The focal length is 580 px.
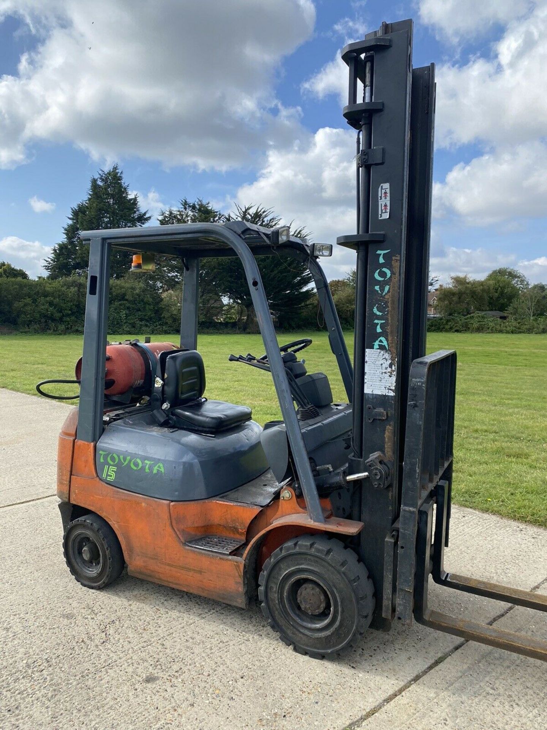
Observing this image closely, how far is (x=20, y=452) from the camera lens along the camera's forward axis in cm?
754

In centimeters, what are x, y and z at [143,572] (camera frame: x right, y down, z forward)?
(-82, 132, 371)

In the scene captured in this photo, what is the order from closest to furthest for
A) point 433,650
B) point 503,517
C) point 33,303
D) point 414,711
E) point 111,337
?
1. point 414,711
2. point 433,650
3. point 503,517
4. point 111,337
5. point 33,303

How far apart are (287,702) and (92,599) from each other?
62.8 inches

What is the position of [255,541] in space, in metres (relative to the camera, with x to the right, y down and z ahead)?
(-0.10, 0.97, 3.22)

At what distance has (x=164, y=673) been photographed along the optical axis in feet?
9.86

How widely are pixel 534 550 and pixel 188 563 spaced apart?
2842mm

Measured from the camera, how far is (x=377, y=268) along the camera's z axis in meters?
3.02

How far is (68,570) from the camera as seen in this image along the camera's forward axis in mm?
4234

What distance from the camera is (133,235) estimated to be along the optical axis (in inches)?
143

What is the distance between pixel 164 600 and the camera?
3.76 m

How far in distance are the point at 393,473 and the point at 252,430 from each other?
1299 mm

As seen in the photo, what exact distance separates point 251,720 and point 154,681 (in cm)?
57

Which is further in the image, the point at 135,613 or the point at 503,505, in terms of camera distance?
the point at 503,505

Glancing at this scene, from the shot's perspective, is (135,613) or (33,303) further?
(33,303)

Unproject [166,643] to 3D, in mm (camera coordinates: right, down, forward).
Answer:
(-599, 1562, 3281)

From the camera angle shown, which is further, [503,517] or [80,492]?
[503,517]

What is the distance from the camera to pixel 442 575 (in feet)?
11.9

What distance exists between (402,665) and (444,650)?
1.00 ft

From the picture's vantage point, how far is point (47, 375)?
1486 cm

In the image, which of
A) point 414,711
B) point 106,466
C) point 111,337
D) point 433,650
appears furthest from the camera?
point 111,337

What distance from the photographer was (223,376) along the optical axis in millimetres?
15672

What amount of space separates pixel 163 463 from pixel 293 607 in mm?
1120
